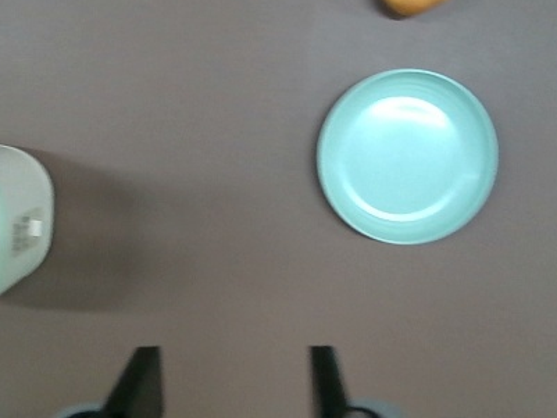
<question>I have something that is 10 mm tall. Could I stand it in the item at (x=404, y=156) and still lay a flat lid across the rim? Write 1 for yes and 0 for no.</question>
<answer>1</answer>
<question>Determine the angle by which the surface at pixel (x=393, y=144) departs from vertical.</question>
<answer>Approximately 89 degrees.</answer>
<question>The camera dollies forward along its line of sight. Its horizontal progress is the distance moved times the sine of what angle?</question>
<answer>Approximately 10 degrees.</answer>
